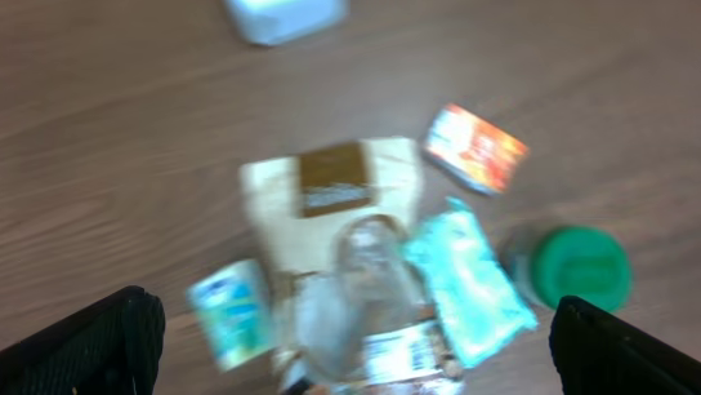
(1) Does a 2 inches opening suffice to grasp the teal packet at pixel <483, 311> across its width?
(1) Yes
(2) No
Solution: (2)
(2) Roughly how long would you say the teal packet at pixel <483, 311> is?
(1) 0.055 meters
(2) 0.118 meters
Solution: (2)
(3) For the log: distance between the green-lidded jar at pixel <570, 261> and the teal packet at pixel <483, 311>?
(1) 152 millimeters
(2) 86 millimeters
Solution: (2)
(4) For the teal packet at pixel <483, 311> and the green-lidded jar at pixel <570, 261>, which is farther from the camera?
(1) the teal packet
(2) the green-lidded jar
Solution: (1)
